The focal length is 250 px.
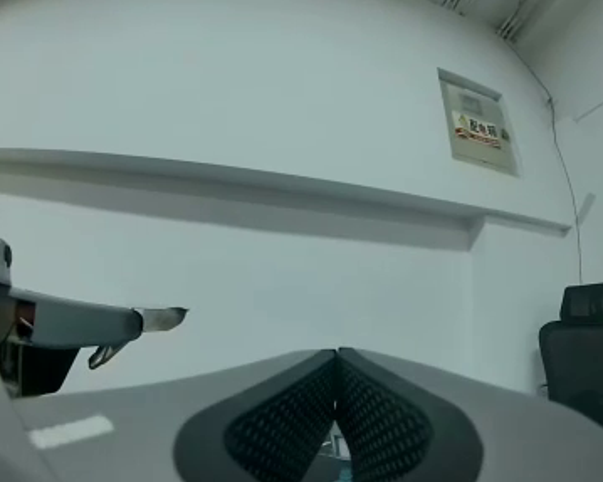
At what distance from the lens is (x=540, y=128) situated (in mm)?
980

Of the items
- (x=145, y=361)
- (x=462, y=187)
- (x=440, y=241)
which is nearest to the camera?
(x=145, y=361)

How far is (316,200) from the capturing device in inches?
36.49

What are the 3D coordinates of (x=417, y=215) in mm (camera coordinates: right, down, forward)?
(470, -100, 959)

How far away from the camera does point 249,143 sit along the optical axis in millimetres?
777

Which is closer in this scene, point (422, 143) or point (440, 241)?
point (422, 143)

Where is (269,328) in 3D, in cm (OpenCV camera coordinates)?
(-10.8, 28.7, 82.3)

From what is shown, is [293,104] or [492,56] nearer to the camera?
[293,104]

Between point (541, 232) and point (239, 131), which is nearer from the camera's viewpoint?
point (239, 131)

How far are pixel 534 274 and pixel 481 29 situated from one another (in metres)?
1.654

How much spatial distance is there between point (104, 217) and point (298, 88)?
2.800 ft

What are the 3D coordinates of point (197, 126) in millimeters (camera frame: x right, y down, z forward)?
(-350, -369, 773)

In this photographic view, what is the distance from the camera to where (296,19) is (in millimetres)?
927

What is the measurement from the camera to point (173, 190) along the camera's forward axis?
2.885 ft

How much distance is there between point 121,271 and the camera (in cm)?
80.8

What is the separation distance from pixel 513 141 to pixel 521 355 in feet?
3.338

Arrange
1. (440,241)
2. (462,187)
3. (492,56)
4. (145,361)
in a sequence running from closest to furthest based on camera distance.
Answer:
(145,361), (462,187), (440,241), (492,56)

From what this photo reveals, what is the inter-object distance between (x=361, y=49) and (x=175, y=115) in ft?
2.695

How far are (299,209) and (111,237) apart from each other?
2.270 feet

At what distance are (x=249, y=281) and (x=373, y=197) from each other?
1.711ft

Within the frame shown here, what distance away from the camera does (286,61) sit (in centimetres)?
86.5

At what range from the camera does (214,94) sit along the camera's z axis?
0.804 metres

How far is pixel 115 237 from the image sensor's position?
0.826m
